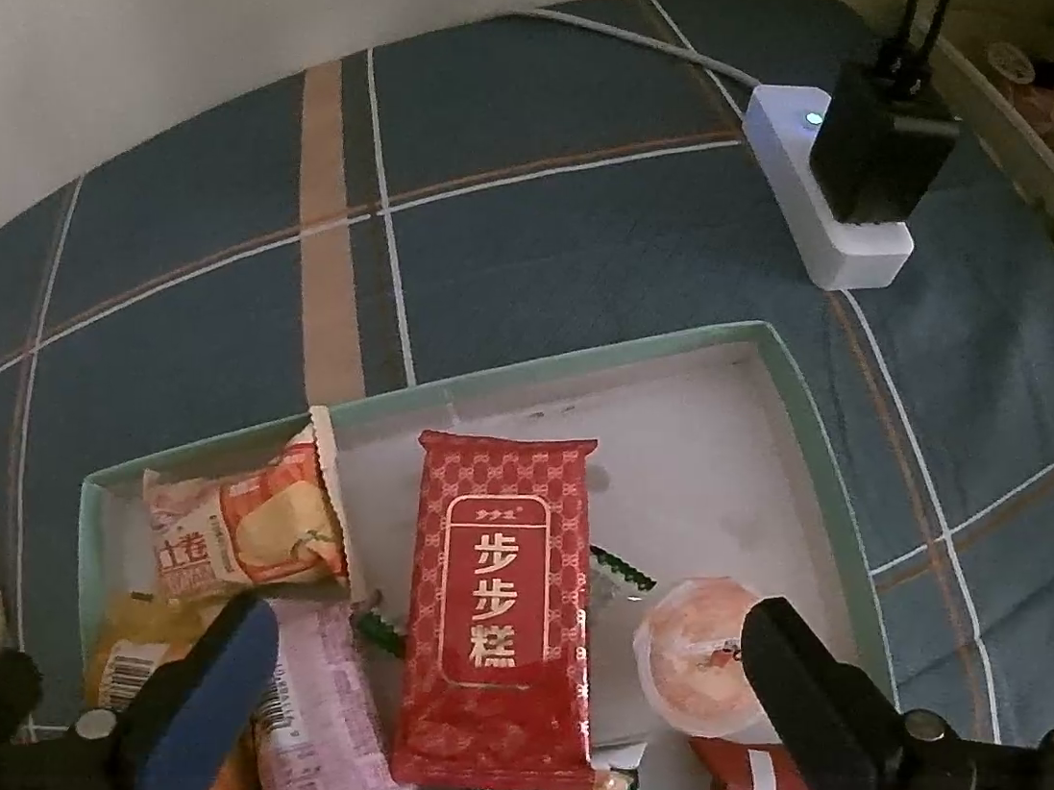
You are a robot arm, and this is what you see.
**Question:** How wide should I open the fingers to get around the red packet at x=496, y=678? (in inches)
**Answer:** ~2.1 inches

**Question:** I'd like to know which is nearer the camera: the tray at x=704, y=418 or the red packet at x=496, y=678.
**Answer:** the red packet

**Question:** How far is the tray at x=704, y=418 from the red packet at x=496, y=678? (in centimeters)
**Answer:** ~12.5 centimeters

